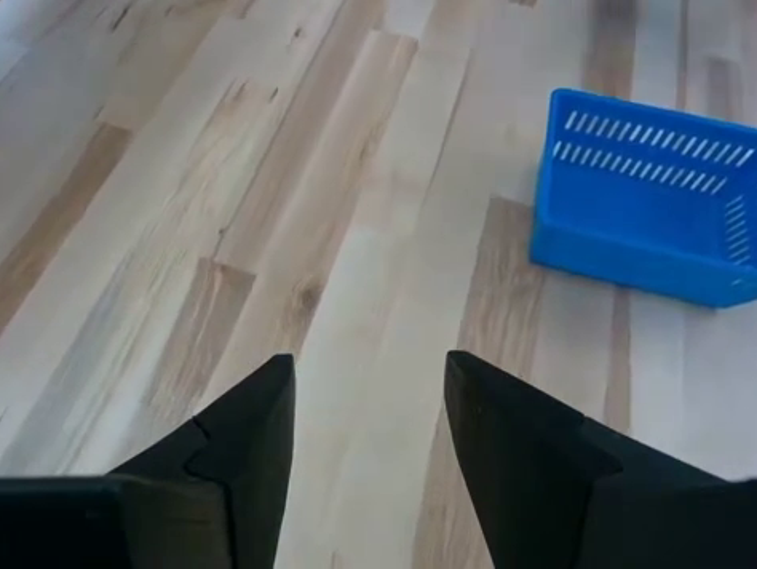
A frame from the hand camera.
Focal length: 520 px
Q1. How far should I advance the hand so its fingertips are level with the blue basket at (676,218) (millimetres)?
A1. 262 millimeters.

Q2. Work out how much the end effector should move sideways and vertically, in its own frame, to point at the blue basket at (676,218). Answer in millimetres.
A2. Right by 241 millimeters, then down by 23 millimeters.

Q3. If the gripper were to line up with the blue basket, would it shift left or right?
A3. Right.

